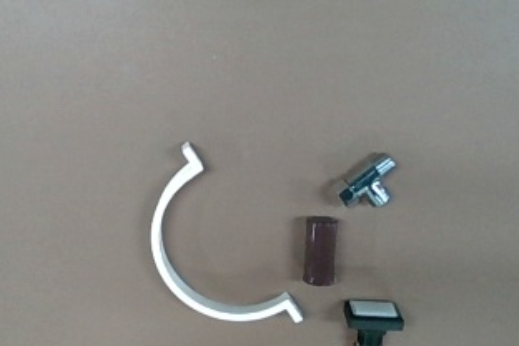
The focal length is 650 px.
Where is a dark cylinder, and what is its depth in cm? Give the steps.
Location: (320, 258)
Opposite edges: (318, 285), (322, 217)
Span in the image = √((322 − 318)² + (285 − 217)²) = 68 px
Actual span ≈ 6.4 cm
Depth = focal length × actual span / span in the image = 650 × 6.4 / 68 = 61.2 cm
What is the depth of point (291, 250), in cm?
62.0
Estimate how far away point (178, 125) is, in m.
0.61
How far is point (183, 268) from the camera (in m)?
0.63
